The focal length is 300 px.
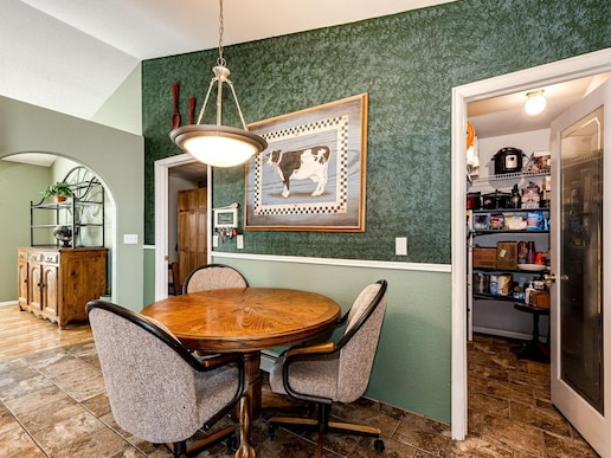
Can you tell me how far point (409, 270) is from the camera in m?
2.02

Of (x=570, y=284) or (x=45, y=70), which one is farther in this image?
(x=45, y=70)

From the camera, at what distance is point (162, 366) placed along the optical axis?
3.59ft

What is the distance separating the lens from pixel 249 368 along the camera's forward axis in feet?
5.36

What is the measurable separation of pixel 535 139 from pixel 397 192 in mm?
2745

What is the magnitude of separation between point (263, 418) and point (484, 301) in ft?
10.5

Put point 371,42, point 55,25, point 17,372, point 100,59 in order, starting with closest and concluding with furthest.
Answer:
point 371,42, point 17,372, point 55,25, point 100,59

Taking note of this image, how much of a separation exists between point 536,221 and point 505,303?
3.48 feet

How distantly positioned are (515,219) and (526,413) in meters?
2.17

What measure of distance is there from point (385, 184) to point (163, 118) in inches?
117

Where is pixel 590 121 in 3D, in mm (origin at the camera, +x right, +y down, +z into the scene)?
(1720, -649, 1843)

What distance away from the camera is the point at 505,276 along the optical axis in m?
3.49

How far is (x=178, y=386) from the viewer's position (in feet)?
3.69

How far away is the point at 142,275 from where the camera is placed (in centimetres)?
381

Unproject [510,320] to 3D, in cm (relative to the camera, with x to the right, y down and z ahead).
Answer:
(251, 112, 367)

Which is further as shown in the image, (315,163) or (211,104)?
(211,104)

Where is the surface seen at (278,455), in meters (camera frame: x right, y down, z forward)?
(-0.15, 1.26, 1.62)

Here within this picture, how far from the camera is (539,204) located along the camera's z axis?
11.0ft

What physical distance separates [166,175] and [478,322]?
14.5ft

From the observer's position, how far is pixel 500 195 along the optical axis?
355 cm

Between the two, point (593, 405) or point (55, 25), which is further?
point (55, 25)

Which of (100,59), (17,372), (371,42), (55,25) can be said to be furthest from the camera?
(100,59)

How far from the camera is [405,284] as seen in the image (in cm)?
204
